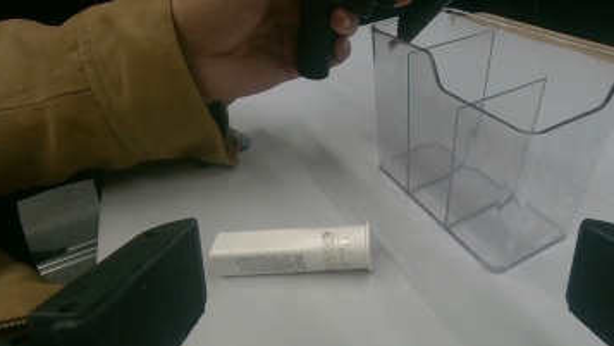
Looking at the tube at pixel (291, 252), how wide is it (m)? Number only. 0.024
So how long's the tube at pixel (291, 252) (m)? Number only. 0.086
Measure how far the tube at pixel (291, 252) and the tan sleeve at pixel (85, 95) are from each other. I need it in m. Number only. 0.176
Given the tan sleeve at pixel (85, 95) and the tube at pixel (291, 252), return the one farther from the camera. tan sleeve
